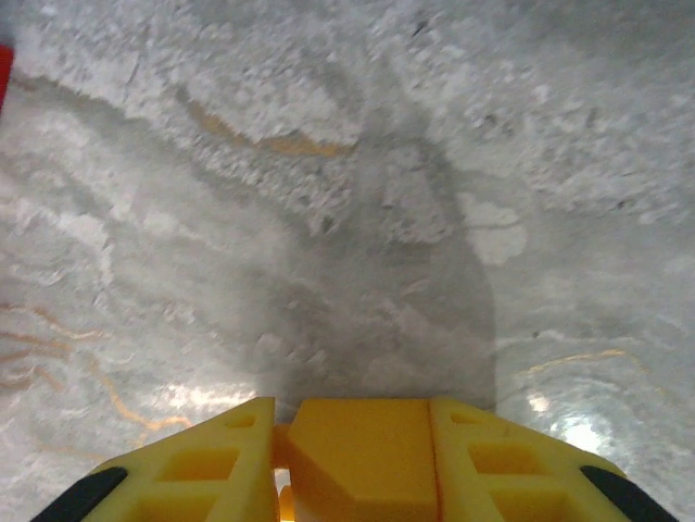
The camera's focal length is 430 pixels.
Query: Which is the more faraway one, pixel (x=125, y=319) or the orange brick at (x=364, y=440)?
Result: pixel (x=125, y=319)
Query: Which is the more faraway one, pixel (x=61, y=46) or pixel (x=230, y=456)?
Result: pixel (x=61, y=46)
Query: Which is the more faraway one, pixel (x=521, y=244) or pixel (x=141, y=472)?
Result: pixel (x=521, y=244)
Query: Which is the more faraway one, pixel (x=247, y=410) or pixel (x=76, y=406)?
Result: pixel (x=76, y=406)
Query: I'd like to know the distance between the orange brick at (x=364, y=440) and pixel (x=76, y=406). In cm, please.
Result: 7.8
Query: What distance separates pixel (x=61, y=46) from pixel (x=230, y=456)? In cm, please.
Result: 9.2
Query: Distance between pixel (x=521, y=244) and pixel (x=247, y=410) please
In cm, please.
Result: 6.5
